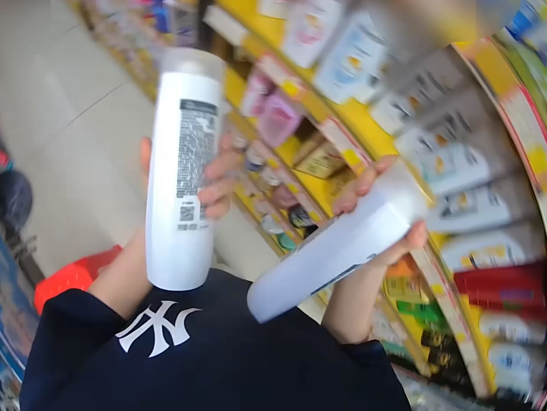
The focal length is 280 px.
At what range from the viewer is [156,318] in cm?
22.9

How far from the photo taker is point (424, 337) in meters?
0.709

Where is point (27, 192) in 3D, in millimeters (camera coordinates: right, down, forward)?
(-1293, -69, 1031)

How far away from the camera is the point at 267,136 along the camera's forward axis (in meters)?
0.641

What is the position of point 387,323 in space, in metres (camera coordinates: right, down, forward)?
(0.383, 0.373, 0.783)

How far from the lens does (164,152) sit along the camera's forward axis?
20.5cm

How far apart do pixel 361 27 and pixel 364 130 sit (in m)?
0.179

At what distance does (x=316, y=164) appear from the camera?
606 mm

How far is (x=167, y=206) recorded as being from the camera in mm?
211

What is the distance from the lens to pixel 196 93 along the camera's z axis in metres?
0.211

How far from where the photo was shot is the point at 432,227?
1.300ft

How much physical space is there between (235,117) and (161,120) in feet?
1.655

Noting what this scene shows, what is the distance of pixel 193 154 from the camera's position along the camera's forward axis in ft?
0.701

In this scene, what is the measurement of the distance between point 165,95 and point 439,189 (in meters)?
0.366

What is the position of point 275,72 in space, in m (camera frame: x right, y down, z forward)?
(0.010, -0.222, 0.427)
